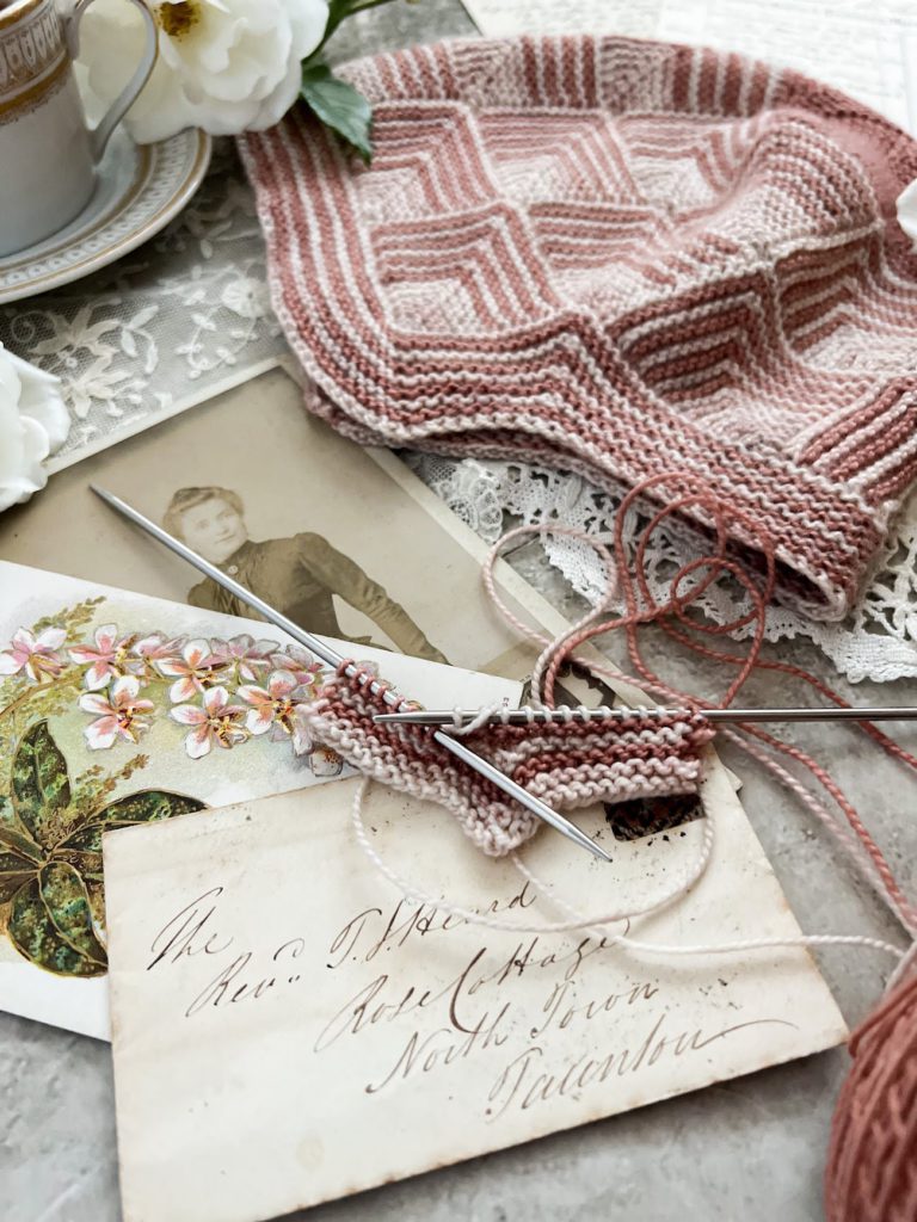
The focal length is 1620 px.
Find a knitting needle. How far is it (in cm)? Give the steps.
Position in the image: (350, 671)
Edge pixels: (93, 485), (610, 858)
Span in pixels = √((610 - 93)² + (858 - 485)²) = 638 px
Real span ≈ 13.0 cm
Distance from the camera = focal length · real span / span in pixels = 1620 · 13.0 / 638 = 33.0 cm
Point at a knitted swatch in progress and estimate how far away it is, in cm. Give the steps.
Position in the image: (515, 754)
Edge pixels: (309, 728), (699, 776)
Span in pixels = √((699 - 309)² + (776 - 728)²) = 393 px
Real span ≈ 7.8 cm
Distance from the camera = focal length · real span / span in pixels = 1620 · 7.8 / 393 = 32.2 cm
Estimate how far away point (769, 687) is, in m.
0.337
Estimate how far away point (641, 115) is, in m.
0.425
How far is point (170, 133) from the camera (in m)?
0.397
